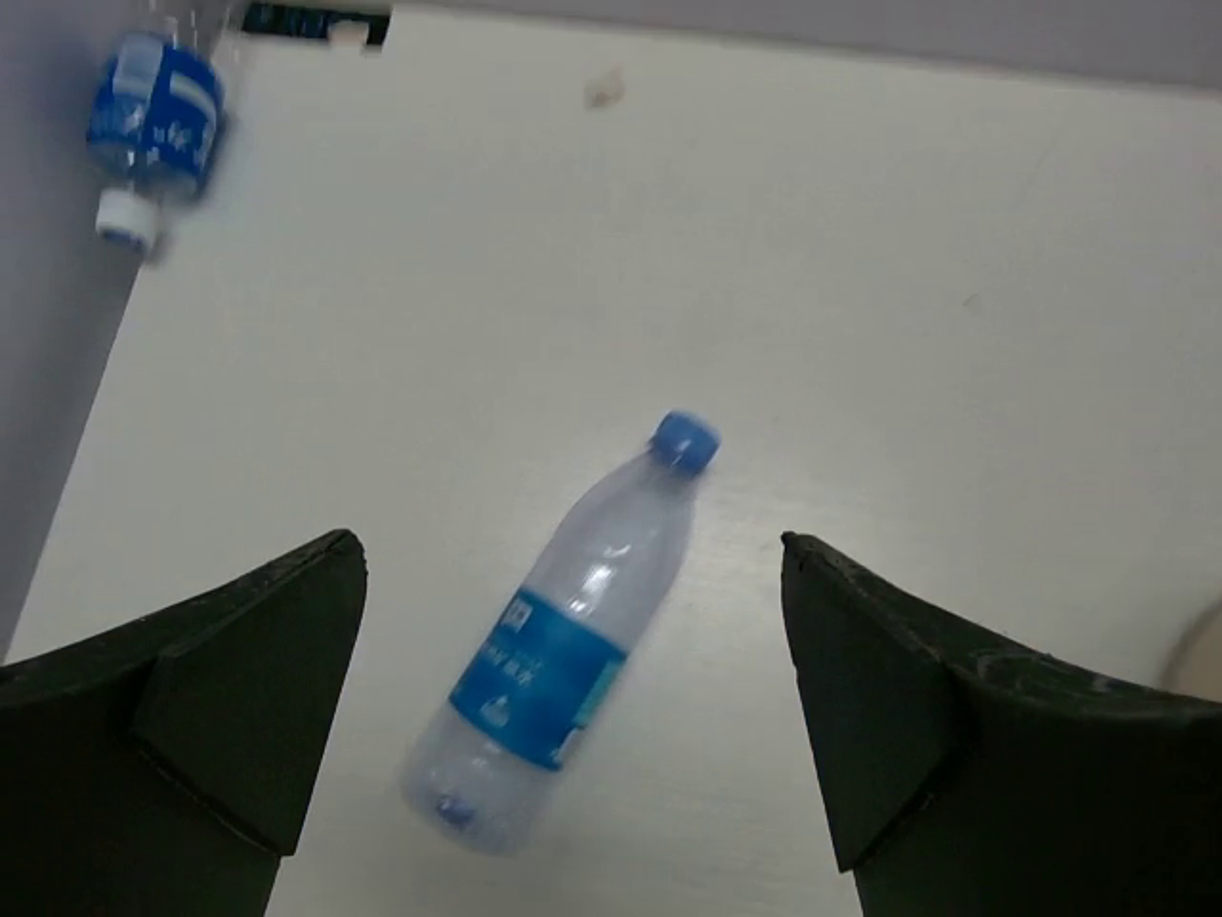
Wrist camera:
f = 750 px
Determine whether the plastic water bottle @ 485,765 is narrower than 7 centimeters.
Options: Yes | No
Yes
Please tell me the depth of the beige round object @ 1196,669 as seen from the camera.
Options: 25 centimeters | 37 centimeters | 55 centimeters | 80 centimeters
37 centimeters
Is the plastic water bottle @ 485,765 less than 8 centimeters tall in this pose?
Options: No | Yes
Yes
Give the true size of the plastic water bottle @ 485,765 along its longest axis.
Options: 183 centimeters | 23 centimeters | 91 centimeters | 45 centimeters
23 centimeters
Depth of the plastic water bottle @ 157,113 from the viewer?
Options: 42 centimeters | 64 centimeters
42 centimeters
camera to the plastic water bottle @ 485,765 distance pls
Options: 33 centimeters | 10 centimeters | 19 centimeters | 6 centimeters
33 centimeters
